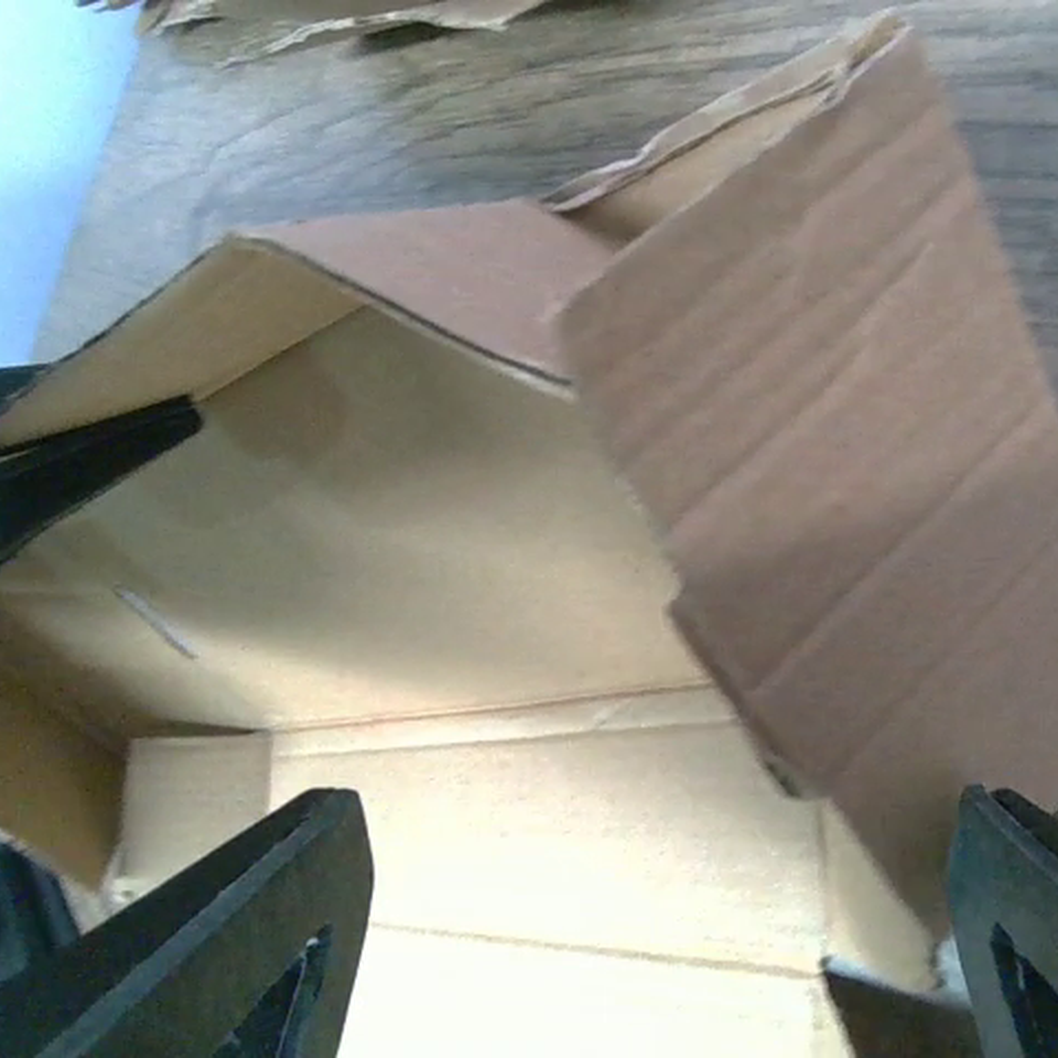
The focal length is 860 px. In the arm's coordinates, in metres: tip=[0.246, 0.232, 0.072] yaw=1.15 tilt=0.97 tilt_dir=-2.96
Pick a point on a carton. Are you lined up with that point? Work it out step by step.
Carton: at (578, 505)
Going straight down, the gripper lands at: (895, 829)
Gap right in the image ≈ -0.034 m
Gap up in the image ≈ 0.053 m
Image right, in the arm's axes = (cos(yaw), sin(yaw)) = (cos(1.15), sin(1.15)) = (0.408, 0.913)
Image up, in the arm's axes = (-sin(yaw), cos(yaw)) = (-0.913, 0.408)
Move = gap right * image right + gap up * image up = -0.034 * (0.408, 0.913) + 0.053 * (-0.913, 0.408) = (-0.062, -0.009) m
New position = tip + move = (0.246, 0.232) + (-0.062, -0.009) = (0.184, 0.223) m
Length of the move = sqrt((-0.062)^2 + (-0.009)^2) = 0.063 m
Lined up (within 0.02 m)? 0.063 >= 0.02, so no
